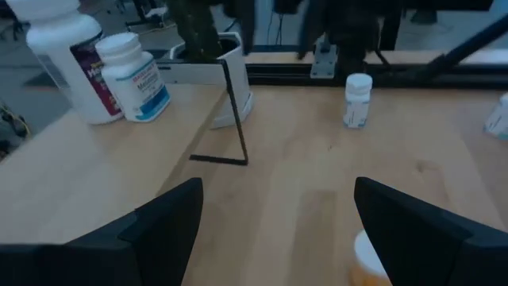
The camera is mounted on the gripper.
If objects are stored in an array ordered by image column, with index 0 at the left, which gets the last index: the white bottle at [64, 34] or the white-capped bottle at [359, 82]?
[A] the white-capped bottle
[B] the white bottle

A

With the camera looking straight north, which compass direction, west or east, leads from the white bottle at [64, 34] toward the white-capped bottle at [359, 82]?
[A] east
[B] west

A

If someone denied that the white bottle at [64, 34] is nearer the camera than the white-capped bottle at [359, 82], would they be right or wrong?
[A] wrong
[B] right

A

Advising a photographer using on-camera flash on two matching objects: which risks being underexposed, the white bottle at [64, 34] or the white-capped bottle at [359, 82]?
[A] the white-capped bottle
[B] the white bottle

A

